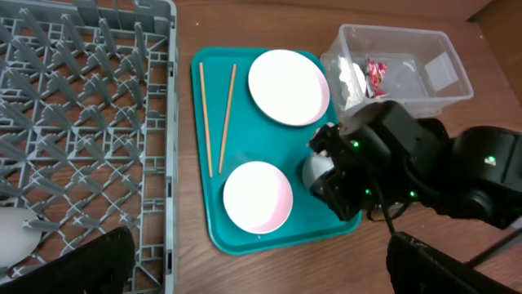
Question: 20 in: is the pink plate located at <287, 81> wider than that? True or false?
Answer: False.

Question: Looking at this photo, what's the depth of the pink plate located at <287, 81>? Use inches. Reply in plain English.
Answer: The pink plate located at <287, 81> lies at roughly 23.3 in from the camera.

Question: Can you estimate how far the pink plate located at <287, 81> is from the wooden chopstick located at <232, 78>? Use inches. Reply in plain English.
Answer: The distance of the wooden chopstick located at <232, 78> from the pink plate located at <287, 81> is about 4.9 in.

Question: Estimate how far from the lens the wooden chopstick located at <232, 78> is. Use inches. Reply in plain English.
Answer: The estimated depth of the wooden chopstick located at <232, 78> from the camera is 22.0 in.

